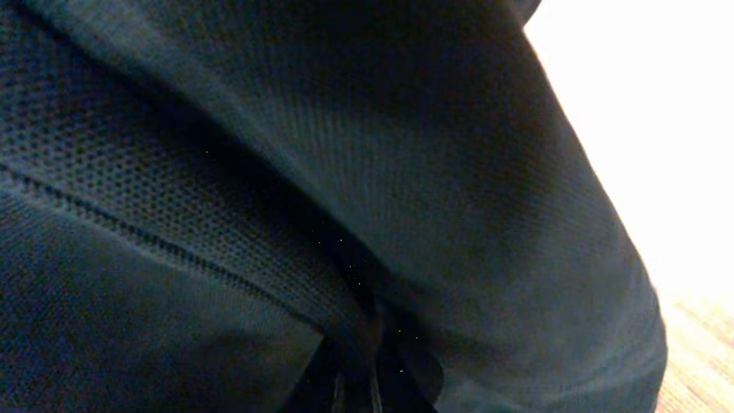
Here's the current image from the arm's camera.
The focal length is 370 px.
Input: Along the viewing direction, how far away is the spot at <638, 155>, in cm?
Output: 22 centimeters.
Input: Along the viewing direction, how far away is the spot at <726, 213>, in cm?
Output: 18 centimeters.
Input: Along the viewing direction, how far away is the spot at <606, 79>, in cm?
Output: 25 centimeters.
